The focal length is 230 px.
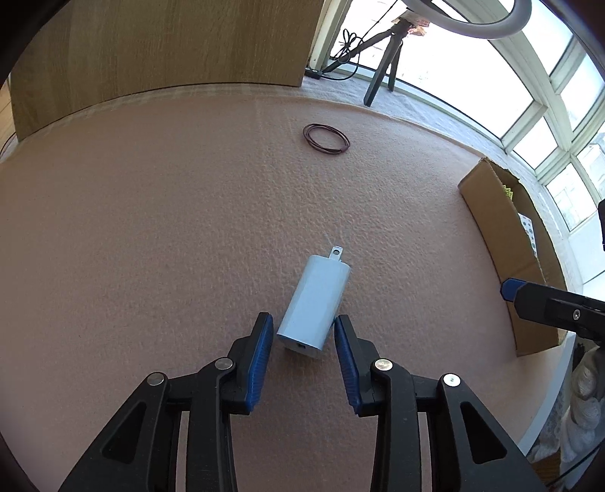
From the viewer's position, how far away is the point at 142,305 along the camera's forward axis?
116 mm

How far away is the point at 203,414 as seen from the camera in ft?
0.163

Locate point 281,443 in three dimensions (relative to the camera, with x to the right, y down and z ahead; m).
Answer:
(-0.013, 0.107, 0.103)

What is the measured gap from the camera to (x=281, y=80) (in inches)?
10.82

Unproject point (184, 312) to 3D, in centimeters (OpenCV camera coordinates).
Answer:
(-7.1, 3.2, 12.3)

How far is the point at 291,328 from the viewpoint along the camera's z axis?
4.05 inches

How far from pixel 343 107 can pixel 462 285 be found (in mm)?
281

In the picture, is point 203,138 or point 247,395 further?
point 203,138

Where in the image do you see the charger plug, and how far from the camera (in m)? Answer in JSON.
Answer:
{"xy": [313, 305], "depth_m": 0.109}

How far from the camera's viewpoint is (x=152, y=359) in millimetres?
105

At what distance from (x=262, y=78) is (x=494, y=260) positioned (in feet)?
1.332

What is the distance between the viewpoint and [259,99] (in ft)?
0.795

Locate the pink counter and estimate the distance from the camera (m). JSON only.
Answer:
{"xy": [151, 227], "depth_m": 0.139}

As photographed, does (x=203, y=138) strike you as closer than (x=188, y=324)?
No

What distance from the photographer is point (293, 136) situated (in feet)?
0.720

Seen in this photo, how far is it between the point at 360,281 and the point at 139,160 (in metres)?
0.218

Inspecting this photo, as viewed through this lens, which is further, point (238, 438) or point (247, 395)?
point (238, 438)

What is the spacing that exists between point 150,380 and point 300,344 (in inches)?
2.70

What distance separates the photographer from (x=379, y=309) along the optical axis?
6.17 inches
